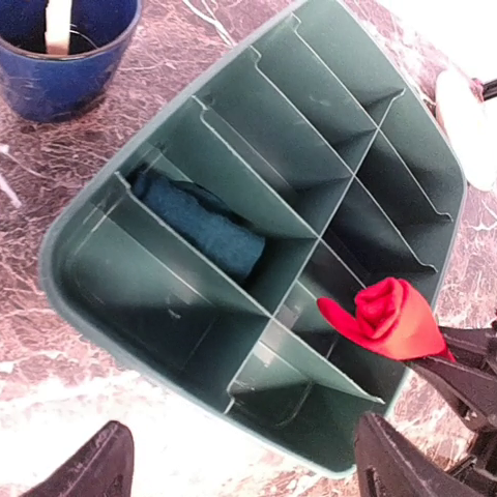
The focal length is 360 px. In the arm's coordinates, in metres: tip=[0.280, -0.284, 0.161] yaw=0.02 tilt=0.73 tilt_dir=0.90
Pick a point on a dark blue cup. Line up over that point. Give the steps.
Dark blue cup: at (49, 88)
Where the gripper would land: (168, 384)
Error right in the picture ≈ -0.062 m
Error up in the picture ≈ 0.147 m
Picture right, in the arm's axes = (cos(yaw), sin(yaw)) = (cos(0.02), sin(0.02)) = (1.000, 0.020)
Picture up, in the arm's axes = (-sin(yaw), cos(yaw)) = (-0.020, 1.000)
Move = error right × picture right + error up × picture up = -0.062 × (1.000, 0.020) + 0.147 × (-0.020, 1.000) = (-0.065, 0.146) m
Goal = tip + move = (0.280, -0.284) + (-0.065, 0.146) = (0.215, -0.138) m
Length of the move = √((-0.065)² + 0.146²) = 0.160 m
Lined up to begin with (within 0.02 m)? 0.160 ≥ 0.02, so no
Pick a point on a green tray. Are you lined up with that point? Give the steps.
Green tray: at (303, 128)
Where the gripper would land: (168, 384)
Error right in the picture ≈ 0.101 m
Error up in the picture ≈ 0.150 m
Picture right, in the arm's axes = (cos(yaw), sin(yaw)) = (cos(0.02), sin(0.02)) = (1.000, 0.020)
Picture up, in the arm's axes = (-sin(yaw), cos(yaw)) = (-0.020, 1.000)
Move = error right × picture right + error up × picture up = 0.101 × (1.000, 0.020) + 0.150 × (-0.020, 1.000) = (0.098, 0.152) m
Goal = tip + move = (0.280, -0.284) + (0.098, 0.152) = (0.378, -0.132) m
Length of the move = √(0.098² + 0.152²) = 0.181 m
Lined up (within 0.02 m)? 0.181 ≥ 0.02, so no
